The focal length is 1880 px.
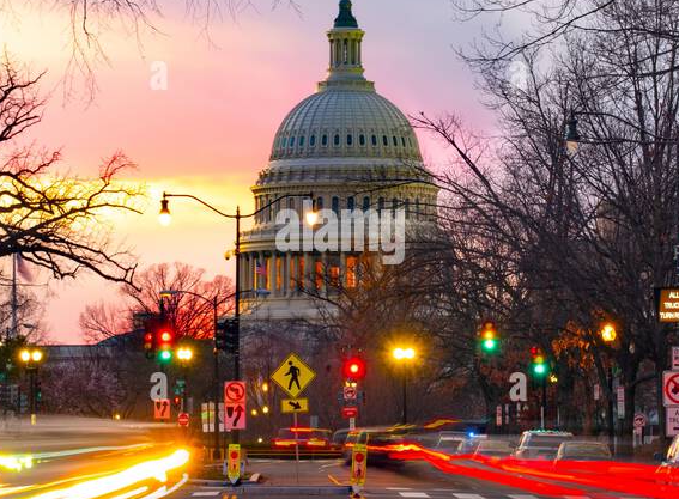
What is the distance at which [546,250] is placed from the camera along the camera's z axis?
57.6m

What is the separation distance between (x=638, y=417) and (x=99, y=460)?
18510 mm

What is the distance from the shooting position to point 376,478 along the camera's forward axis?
2383 inches

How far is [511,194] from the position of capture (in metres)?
60.3

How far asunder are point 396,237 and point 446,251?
9.40m

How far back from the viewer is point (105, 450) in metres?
70.9

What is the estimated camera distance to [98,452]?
69.5 m

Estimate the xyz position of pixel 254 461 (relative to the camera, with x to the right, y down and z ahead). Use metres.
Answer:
(-3.52, 8.77, 77.84)

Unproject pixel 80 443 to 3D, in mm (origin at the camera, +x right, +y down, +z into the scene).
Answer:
(-9324, 6994, 67810)

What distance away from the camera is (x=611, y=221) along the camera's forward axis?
63374 millimetres

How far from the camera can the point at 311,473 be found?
207ft

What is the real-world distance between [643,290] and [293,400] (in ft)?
42.3

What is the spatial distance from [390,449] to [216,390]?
717 cm

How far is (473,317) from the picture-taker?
67.3 meters

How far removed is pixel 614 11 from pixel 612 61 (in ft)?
3.49

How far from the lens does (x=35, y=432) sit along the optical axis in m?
65.4

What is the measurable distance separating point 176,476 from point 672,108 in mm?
18375

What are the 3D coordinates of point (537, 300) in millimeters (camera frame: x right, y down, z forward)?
(6415, 1674, 61164)
